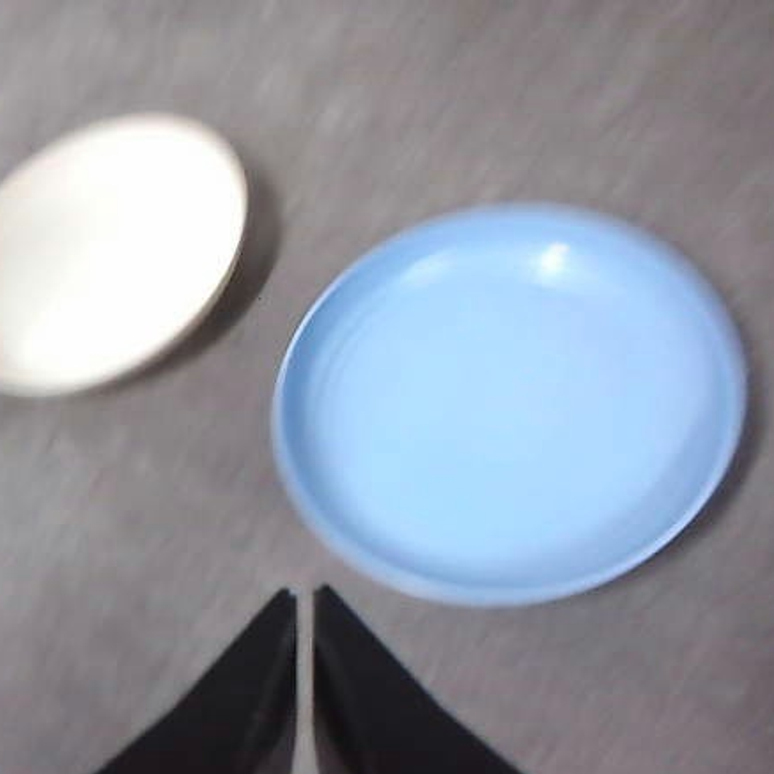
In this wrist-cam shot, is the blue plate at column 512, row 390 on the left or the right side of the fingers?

right

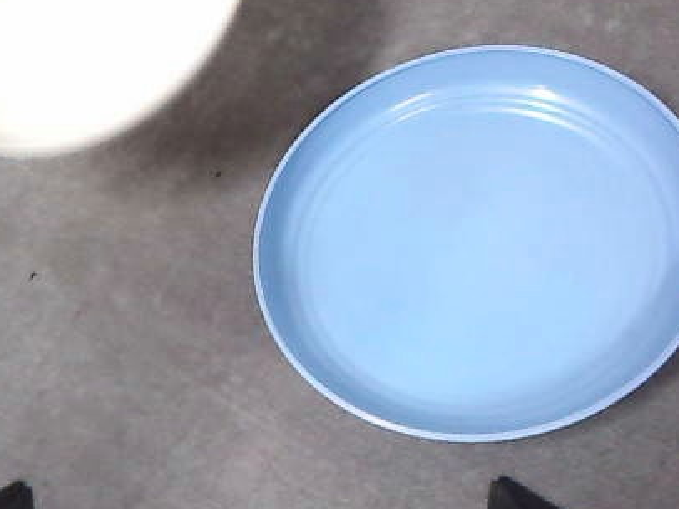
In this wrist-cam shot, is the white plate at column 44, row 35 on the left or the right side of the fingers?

left

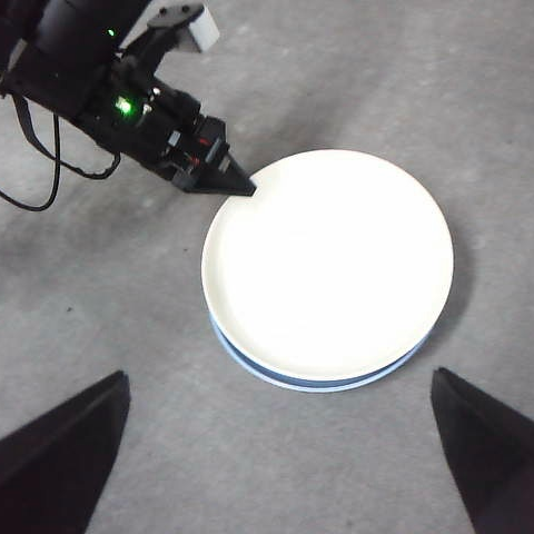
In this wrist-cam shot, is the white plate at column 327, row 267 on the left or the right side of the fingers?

right

